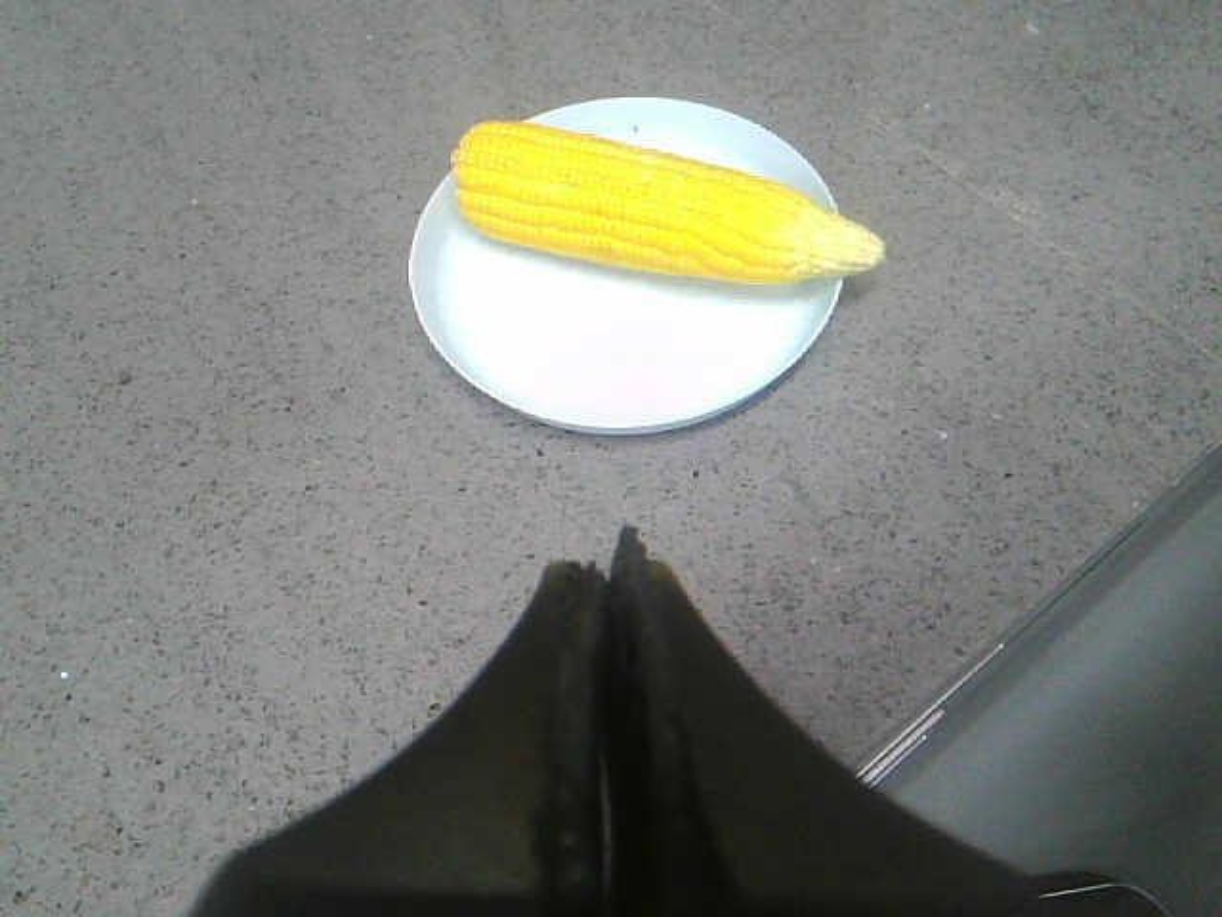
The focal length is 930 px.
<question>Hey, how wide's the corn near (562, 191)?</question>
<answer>4.5 centimeters</answer>
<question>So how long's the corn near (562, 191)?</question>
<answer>17.7 centimeters</answer>
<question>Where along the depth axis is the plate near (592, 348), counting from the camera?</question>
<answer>38.6 centimeters</answer>
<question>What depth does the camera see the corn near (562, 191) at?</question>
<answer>37.8 centimeters</answer>
